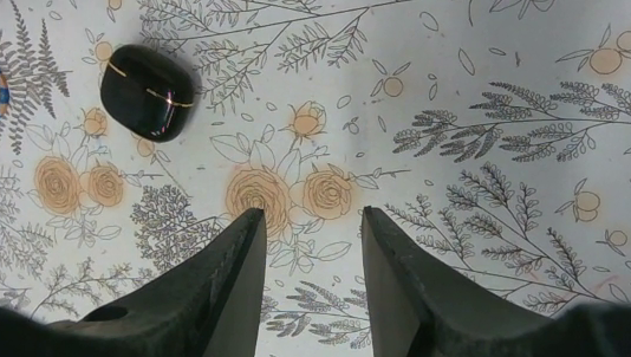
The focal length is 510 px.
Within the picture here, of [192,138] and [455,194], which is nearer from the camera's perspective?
[455,194]

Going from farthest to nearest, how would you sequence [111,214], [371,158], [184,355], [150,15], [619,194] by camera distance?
[111,214] > [150,15] > [371,158] > [619,194] > [184,355]

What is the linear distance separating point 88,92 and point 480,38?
22.8cm

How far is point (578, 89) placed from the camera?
0.214 metres

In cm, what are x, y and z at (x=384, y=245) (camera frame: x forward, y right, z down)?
(11.2, 1.5, 1.4)

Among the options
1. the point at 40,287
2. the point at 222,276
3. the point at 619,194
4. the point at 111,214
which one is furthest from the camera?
the point at 40,287

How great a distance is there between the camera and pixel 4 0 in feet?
1.036

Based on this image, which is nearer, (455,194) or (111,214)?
(455,194)

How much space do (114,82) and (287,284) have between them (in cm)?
14.5

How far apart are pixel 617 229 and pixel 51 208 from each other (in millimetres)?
330

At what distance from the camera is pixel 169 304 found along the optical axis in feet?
0.268

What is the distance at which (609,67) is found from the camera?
0.681ft

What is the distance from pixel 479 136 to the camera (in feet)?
0.763

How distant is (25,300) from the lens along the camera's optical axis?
1.218 feet

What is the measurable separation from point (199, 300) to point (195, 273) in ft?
0.046

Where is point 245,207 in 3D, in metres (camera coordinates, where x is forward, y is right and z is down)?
(0.286, -0.039, 0.016)

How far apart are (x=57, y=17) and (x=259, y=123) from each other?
5.80 inches

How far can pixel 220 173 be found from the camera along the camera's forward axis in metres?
0.287

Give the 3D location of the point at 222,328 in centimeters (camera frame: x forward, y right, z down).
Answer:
(8.5, -1.5, 2.4)

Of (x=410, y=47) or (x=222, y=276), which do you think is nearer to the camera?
(x=222, y=276)

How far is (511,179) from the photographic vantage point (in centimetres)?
23.2

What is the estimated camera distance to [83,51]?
0.302m

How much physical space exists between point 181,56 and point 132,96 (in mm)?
35
